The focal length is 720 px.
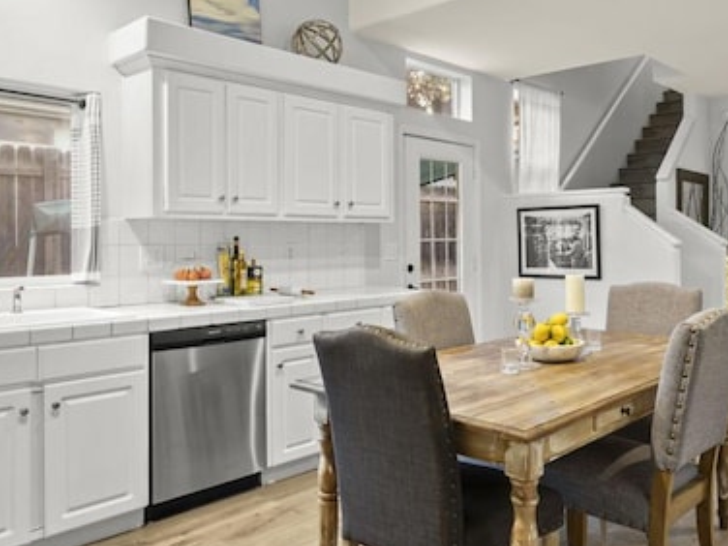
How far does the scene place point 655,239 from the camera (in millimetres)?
5682

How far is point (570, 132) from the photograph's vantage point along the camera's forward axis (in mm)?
7389

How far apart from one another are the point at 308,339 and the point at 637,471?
1997 mm

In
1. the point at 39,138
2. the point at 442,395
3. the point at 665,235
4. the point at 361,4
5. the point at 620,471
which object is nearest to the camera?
the point at 442,395

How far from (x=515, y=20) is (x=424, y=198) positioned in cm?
153

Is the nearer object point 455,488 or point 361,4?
point 455,488

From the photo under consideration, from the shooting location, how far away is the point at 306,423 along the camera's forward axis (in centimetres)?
397

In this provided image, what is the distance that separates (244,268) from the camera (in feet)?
13.9

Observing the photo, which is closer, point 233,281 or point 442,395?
point 442,395

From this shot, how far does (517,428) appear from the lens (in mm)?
1884

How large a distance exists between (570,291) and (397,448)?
1.30 m

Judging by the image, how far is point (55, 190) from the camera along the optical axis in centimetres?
373

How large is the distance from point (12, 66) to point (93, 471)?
1893 mm

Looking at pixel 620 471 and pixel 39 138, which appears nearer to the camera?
pixel 620 471

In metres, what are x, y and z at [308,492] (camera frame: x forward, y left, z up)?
(3.74, 0.28, -1.11)

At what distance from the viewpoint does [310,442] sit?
400 centimetres

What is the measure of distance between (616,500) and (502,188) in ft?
13.5

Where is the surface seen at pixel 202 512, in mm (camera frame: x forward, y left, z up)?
(3494, 755, -1120)

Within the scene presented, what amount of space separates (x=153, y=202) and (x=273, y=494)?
5.20 ft

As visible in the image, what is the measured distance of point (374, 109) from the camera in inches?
187

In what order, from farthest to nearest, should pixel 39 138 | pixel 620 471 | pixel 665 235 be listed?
pixel 665 235, pixel 39 138, pixel 620 471

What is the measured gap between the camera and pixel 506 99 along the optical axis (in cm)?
619

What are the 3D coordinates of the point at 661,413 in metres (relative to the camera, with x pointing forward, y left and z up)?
(2.18, -0.90, -0.42)
